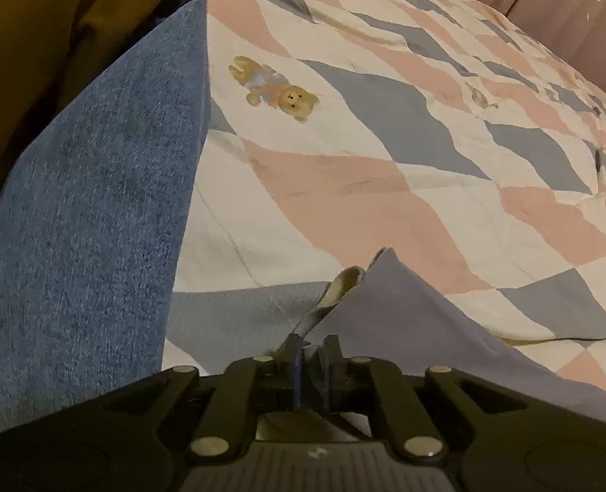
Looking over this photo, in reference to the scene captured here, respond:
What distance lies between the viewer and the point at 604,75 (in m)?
1.241

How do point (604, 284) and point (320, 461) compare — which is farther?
point (604, 284)

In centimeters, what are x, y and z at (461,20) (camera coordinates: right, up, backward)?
(36.0, 52.8, -67.1)

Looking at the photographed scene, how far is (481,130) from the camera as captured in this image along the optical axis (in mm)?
409

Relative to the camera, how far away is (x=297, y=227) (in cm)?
23.1

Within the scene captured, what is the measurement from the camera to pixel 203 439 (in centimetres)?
6.2

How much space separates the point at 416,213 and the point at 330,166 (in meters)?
0.079

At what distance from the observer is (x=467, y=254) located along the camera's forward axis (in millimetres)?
280

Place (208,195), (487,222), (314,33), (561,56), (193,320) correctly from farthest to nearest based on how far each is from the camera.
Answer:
1. (561,56)
2. (314,33)
3. (487,222)
4. (208,195)
5. (193,320)

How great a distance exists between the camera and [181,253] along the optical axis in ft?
0.621

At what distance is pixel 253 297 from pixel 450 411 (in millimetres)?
136

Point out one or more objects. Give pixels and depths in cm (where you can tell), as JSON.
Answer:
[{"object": "teddy-bear quilt", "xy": [422, 139], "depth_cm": 33.8}, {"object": "blue denim leg", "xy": [95, 215]}]

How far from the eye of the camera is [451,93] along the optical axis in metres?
0.426

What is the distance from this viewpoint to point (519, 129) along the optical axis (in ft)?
1.493

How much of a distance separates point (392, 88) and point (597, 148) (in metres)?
0.536

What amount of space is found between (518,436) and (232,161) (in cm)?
22.2

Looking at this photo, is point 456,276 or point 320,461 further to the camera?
point 456,276

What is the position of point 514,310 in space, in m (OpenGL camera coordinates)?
(0.175, -0.053, -0.263)
